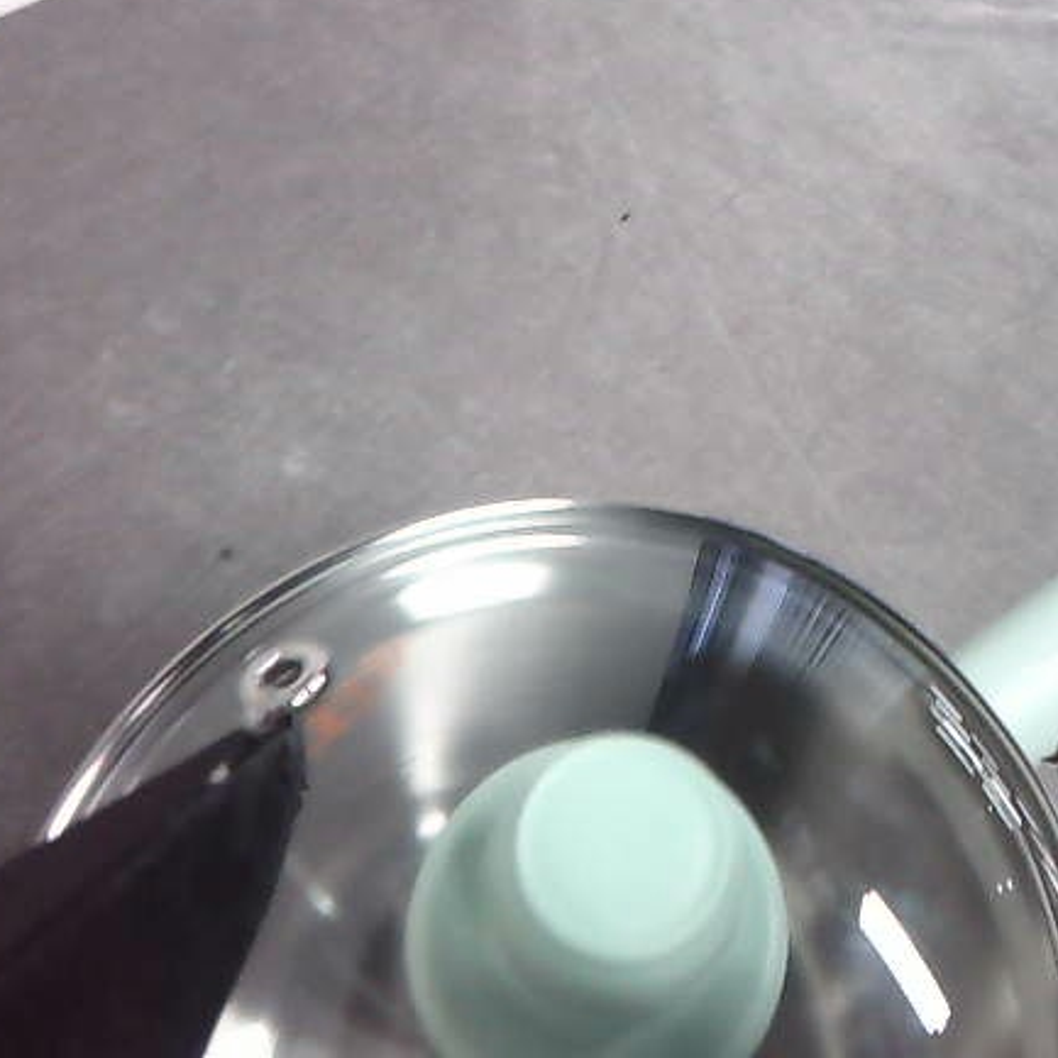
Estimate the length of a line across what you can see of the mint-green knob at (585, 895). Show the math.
Actual size ≈ 5.2 cm
Endpoints: (414, 895), (780, 895)
Size in the image = 780 - 414 = 366 px
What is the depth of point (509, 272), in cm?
45.5
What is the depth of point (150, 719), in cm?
17.2
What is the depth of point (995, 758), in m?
0.192
